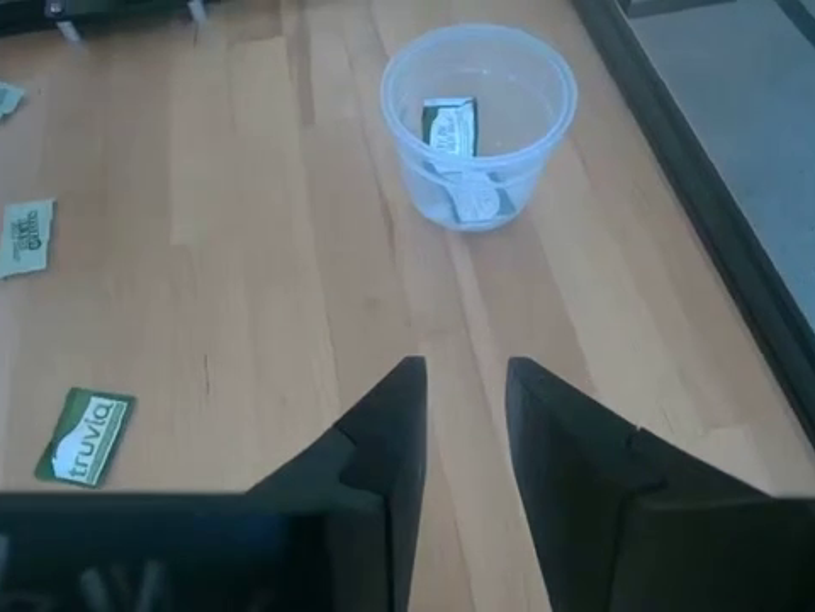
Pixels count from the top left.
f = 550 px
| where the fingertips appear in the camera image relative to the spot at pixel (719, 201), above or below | below |
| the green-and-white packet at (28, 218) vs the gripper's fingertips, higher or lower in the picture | higher |
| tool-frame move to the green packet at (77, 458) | 192 mm left, 127 mm down, 152 mm forward |
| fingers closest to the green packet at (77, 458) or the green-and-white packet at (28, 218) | green packet |
